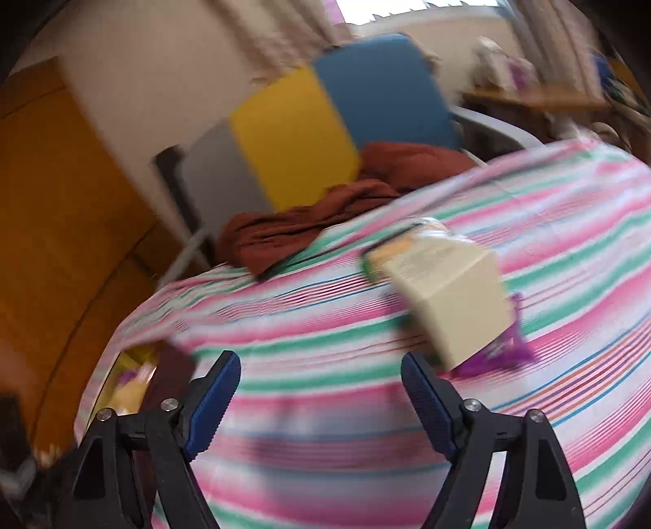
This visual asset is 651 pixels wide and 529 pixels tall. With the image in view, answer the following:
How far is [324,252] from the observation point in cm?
33.0

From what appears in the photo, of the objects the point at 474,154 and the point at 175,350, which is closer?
the point at 175,350

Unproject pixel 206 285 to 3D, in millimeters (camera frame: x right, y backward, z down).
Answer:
(-229, -470, 3)

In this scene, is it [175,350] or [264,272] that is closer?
[175,350]

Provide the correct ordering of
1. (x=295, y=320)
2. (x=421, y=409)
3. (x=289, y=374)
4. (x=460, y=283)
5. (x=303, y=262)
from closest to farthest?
(x=421, y=409), (x=460, y=283), (x=289, y=374), (x=295, y=320), (x=303, y=262)

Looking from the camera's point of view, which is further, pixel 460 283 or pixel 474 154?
pixel 474 154

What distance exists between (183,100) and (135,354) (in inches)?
48.10

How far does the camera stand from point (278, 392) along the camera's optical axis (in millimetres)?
209

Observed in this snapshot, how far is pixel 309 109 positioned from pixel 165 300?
747 millimetres

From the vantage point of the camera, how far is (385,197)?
333mm

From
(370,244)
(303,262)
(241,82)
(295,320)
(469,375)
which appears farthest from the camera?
(241,82)

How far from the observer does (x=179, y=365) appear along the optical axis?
272 mm

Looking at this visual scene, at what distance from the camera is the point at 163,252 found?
1.323 m

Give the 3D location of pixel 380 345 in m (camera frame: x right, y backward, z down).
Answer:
(0.051, -0.200, 0.051)

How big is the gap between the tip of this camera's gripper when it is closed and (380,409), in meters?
0.074

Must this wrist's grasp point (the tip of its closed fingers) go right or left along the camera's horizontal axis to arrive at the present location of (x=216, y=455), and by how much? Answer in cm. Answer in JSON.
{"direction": "left", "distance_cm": 9.7}

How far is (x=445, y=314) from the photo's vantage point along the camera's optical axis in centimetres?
11.0

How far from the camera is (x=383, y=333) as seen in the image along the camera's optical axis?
8.13 inches

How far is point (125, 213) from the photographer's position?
1100 millimetres

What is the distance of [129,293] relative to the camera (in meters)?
1.043

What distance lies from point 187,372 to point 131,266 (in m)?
1.206

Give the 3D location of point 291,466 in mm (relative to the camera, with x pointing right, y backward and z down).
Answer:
(-21, -151, 137)

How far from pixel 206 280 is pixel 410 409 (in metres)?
0.455

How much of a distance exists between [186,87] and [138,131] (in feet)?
1.377

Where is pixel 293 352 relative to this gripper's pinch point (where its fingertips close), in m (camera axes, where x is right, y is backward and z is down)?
(-0.026, -0.108, 0.030)

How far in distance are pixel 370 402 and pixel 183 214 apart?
1.302 meters

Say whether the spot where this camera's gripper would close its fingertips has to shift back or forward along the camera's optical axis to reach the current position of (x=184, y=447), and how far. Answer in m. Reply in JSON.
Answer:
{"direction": "back", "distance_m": 0.075}
